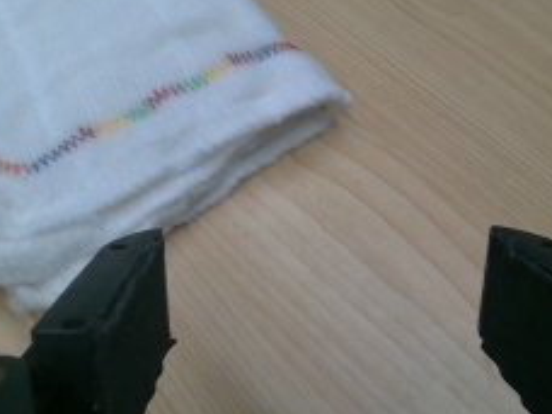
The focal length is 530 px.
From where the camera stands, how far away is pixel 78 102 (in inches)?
6.81

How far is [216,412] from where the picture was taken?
148mm

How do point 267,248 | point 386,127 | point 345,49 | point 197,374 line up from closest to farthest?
point 197,374, point 267,248, point 386,127, point 345,49

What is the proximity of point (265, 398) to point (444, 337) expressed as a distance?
61 millimetres

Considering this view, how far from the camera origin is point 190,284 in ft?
0.550

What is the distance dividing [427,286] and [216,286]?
0.233 ft

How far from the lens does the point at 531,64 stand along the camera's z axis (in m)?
0.246

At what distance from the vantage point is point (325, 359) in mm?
160

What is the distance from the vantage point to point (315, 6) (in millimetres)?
249

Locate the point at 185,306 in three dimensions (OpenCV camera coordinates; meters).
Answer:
(-0.028, 0.031, 0.164)

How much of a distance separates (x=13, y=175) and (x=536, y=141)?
199 mm

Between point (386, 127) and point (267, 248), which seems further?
point (386, 127)

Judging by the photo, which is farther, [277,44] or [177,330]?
[277,44]

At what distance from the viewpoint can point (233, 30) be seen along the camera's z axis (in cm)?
19.0

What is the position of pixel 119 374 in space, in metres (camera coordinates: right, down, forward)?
(-0.022, 0.023, 0.072)

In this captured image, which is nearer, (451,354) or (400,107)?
(451,354)

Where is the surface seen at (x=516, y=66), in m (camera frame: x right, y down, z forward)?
(0.112, -0.065, 0.244)

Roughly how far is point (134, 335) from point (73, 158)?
4.00 inches

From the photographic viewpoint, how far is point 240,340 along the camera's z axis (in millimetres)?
160

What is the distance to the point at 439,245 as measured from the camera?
0.187 metres

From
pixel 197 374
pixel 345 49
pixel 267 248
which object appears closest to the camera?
pixel 197 374

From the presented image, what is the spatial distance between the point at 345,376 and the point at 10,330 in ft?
0.329
